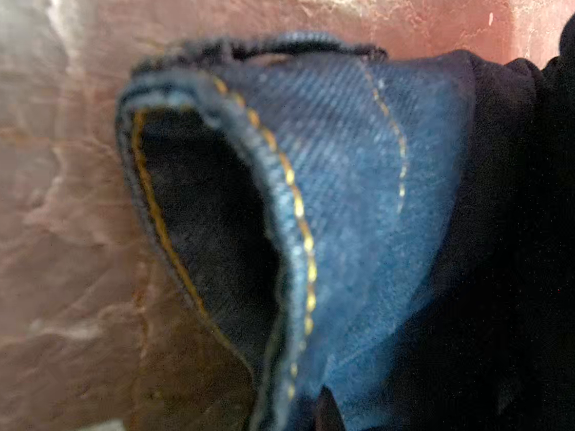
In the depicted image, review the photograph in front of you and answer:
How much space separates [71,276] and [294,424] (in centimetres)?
4.9

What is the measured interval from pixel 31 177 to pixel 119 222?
1.6cm

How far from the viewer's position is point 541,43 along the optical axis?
263mm

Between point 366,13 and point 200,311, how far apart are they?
9.9 cm

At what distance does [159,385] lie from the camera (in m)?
0.077

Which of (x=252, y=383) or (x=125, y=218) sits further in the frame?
(x=252, y=383)

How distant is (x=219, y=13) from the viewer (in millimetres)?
77

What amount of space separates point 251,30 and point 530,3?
0.814 ft

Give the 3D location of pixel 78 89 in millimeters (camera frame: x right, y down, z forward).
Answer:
(-36, -21, 61)

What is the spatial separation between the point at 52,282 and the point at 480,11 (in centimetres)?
21.3

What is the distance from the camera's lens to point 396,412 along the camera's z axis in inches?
4.34

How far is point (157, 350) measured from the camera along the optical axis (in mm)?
76

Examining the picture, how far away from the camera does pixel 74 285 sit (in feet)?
0.208

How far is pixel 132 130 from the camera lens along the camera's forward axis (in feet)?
0.211

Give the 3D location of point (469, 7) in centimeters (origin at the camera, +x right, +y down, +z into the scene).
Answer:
(8.9, -9.4, 16.7)

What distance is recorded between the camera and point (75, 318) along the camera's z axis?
64 millimetres

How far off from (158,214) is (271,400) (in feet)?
0.130

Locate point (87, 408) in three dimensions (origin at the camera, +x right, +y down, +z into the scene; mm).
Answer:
(-38, 35, 67)

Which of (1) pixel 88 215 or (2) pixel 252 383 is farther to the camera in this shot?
(2) pixel 252 383

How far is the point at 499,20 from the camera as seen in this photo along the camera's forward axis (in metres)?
0.197
